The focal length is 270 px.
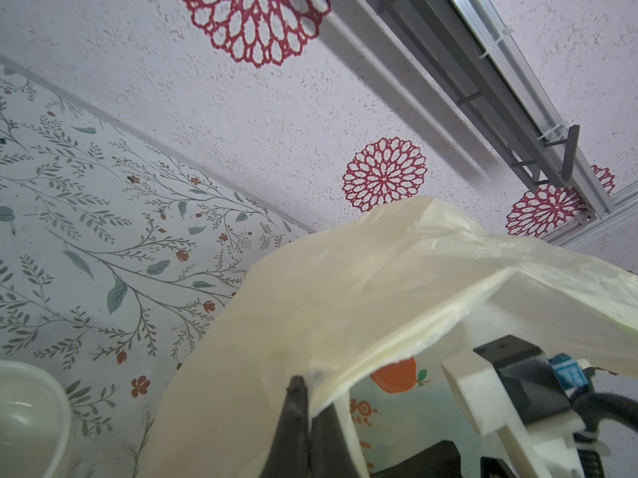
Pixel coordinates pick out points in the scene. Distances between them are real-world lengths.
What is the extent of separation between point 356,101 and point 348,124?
0.037m

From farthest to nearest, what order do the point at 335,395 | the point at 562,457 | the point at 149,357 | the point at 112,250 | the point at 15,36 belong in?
the point at 15,36 > the point at 112,250 > the point at 149,357 > the point at 562,457 > the point at 335,395

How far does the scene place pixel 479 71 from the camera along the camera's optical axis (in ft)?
0.982

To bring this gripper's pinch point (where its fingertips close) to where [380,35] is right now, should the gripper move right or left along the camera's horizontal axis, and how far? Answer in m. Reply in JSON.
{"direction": "right", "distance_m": 0.091}

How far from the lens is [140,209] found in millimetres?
350

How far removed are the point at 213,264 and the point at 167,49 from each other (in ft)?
0.975

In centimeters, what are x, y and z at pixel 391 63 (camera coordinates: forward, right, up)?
(40.8, 10.9, 25.1)

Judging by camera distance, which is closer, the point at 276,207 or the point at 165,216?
the point at 165,216

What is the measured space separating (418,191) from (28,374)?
0.588 m

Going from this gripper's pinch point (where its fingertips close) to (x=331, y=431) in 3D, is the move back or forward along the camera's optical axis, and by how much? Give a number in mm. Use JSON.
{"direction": "back", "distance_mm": 26}

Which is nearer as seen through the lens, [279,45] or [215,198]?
[279,45]

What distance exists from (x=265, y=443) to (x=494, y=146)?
17.49 inches

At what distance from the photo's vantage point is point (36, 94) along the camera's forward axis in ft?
1.140

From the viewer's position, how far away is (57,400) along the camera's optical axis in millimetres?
153

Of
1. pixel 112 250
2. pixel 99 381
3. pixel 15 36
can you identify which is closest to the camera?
pixel 99 381

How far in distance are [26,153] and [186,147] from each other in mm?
211

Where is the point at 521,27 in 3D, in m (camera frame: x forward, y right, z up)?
(0.371, 0.277, 0.271)

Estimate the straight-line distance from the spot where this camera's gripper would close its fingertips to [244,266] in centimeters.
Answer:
32.9

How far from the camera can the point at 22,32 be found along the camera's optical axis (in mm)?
349

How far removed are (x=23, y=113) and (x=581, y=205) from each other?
3.236 feet

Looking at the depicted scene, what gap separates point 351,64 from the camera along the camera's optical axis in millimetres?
408

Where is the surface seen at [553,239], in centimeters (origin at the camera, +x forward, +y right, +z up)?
(63.1, 54.1, -0.1)

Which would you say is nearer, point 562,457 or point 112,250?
point 562,457

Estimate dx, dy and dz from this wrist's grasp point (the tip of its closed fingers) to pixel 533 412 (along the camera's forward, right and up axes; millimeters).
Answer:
(29, 99, -23)

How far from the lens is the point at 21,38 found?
35.3 cm

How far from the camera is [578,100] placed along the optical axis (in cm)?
44.0

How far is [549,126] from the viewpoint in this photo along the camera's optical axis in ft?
1.456
